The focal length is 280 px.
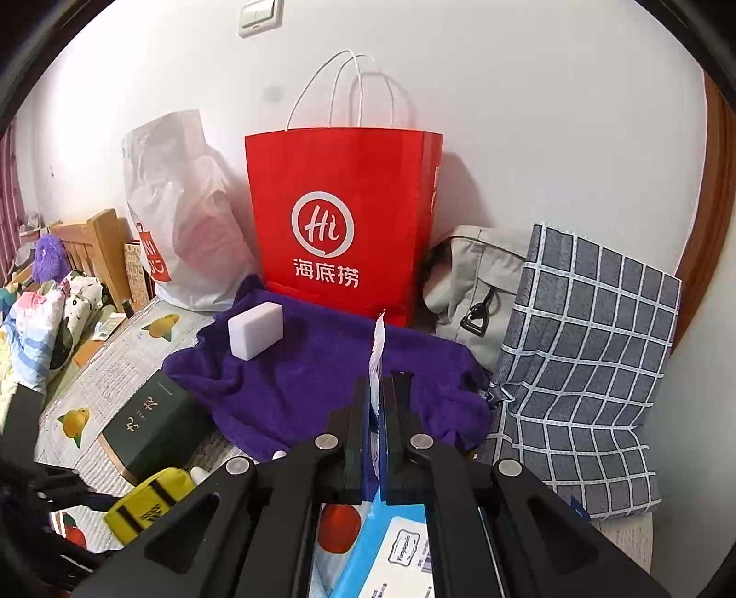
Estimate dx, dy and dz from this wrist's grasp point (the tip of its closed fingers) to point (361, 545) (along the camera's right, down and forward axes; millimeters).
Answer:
(-10, 127, 20)

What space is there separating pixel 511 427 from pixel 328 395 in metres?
0.208

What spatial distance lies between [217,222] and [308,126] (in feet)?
0.671

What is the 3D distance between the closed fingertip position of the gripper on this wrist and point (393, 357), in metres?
0.240

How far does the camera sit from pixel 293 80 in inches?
12.68

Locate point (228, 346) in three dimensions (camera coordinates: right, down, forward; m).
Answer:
(-0.195, 0.044, 0.343)

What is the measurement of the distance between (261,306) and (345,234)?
0.148m

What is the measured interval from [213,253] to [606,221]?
1.961ft

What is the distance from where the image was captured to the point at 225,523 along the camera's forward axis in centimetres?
4.3

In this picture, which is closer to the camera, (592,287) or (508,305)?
(592,287)

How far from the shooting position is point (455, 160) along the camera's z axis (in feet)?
1.129

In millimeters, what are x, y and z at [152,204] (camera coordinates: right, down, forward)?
(-306, -151, 281)

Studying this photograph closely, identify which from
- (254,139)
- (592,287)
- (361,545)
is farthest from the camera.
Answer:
(254,139)

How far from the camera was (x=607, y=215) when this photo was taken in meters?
0.303

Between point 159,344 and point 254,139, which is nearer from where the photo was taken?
point 254,139

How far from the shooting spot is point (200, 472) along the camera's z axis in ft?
0.616

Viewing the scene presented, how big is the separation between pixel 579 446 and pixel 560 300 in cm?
18.3

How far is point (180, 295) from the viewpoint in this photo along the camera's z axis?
387mm

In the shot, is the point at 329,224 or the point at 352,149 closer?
the point at 352,149

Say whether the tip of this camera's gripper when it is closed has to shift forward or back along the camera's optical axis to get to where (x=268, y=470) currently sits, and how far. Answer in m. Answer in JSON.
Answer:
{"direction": "back", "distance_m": 0.061}

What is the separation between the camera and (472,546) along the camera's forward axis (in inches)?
1.57

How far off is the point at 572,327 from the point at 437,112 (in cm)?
32.1

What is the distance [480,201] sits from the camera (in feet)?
1.203

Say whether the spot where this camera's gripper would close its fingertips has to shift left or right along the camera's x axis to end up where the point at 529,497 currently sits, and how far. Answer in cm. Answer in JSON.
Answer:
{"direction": "right", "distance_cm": 3.8}

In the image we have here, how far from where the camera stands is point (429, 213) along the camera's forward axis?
34.1 cm

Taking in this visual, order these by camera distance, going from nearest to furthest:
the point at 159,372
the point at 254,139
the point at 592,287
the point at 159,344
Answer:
1. the point at 592,287
2. the point at 159,372
3. the point at 254,139
4. the point at 159,344

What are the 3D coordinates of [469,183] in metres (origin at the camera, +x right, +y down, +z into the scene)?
(0.135, -0.185, 0.357)
